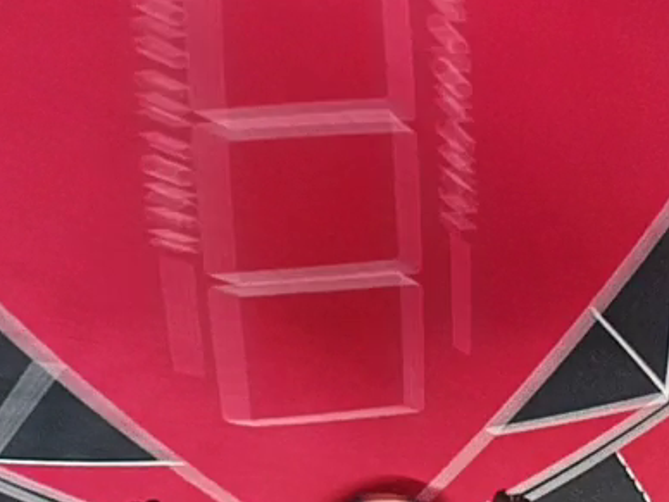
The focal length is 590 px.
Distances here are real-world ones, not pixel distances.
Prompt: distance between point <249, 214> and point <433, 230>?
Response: about 1.7 in

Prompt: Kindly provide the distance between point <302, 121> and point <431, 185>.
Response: about 1.3 in

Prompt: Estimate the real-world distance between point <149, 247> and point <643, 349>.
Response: about 5.4 in

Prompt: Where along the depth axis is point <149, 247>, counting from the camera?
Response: about 5.3 in

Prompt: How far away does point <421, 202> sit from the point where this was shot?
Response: about 5.5 in

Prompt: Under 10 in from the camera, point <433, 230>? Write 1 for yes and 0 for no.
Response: 1

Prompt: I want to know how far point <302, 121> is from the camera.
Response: about 5.3 in

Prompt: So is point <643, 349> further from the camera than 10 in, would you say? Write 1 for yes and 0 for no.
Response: 0

